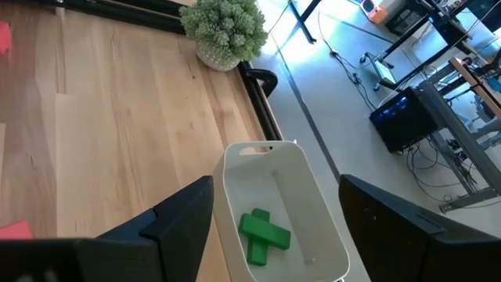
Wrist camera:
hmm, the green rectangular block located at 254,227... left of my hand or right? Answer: Left
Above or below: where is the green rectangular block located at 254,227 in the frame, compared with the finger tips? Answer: Below
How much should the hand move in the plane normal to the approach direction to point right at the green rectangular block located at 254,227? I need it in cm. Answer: Left: 1.2 centimeters, then down: 18.4 centimeters
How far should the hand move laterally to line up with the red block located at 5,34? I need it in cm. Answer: Left: 32.5 centimeters
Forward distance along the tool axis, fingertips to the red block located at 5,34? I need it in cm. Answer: About 24.8 centimeters
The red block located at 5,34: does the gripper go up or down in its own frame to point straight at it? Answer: Up
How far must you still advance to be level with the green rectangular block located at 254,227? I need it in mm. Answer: About 198 millimeters
